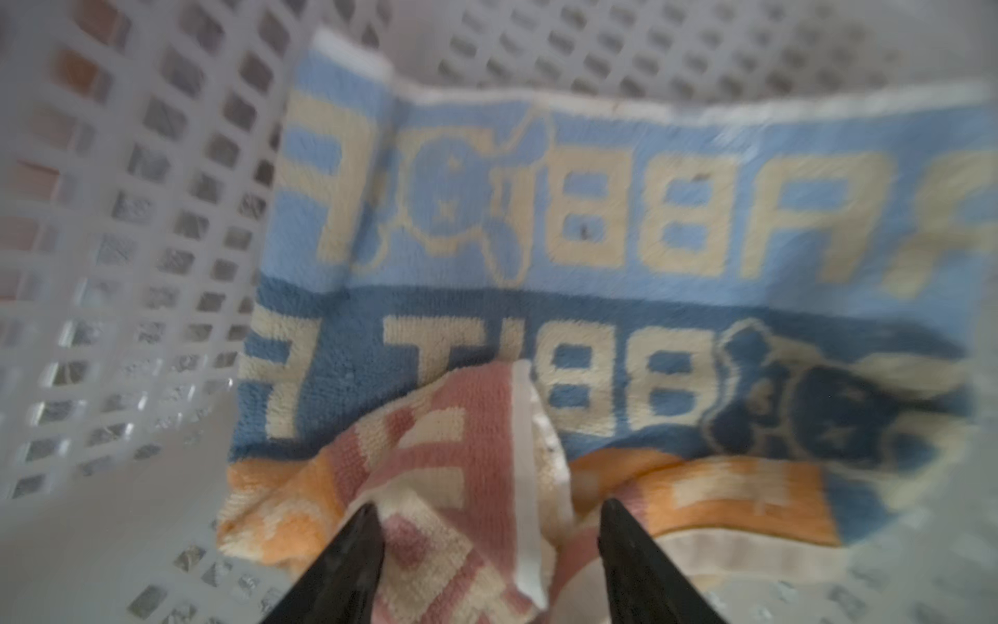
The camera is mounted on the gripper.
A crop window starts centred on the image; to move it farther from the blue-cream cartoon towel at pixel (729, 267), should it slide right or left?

left

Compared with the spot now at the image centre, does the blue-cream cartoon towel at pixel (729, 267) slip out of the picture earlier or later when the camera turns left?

earlier

